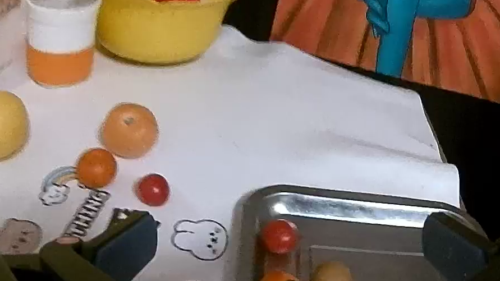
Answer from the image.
Operator: If you slide a card upward over the picture from the bottom, which of the orange fruit located at x=131, y=127 or the red tomato located at x=278, y=235 disappears later?
Robot: the orange fruit
Operator: Suppose the red tomato located at x=278, y=235 stays put and the orange fruit located at x=131, y=127 is blown away from it. Would the orange fruit located at x=131, y=127 drift to the right in the photo?
Robot: no
Operator: Does a rightward nudge carry the orange fruit located at x=131, y=127 toward the centre or away from the centre of the image?
Robot: toward the centre
Operator: If the arm's fingers were set just wide enough for the orange fruit located at x=131, y=127, would they be too wide for the red tomato located at x=278, y=235?
Robot: yes
Operator: Would the claim that the red tomato located at x=278, y=235 is larger than the orange fruit located at x=131, y=127 be incorrect for the real objects?
Robot: yes
